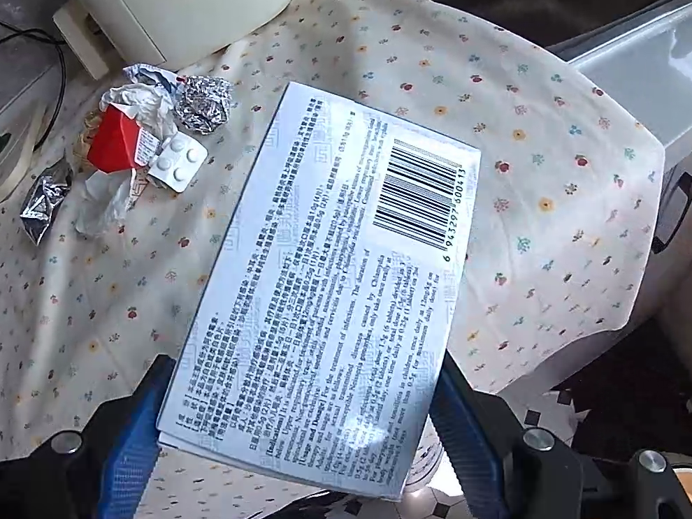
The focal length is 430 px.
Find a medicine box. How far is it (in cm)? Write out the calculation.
Pixel: (328, 276)
Opposite edges: (216, 258), (448, 336)
Span in the image = √((448 − 216)² + (336 − 258)²) = 245 px
Real span ≈ 6.2 cm
Depth = focal length × real span ÷ span in the image = 430 × 6.2 ÷ 245 = 10.9 cm
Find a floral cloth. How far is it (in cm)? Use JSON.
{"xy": [544, 157], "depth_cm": 19.9}
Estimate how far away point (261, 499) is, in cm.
30.5
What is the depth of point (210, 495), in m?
0.28
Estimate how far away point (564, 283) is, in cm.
21.0
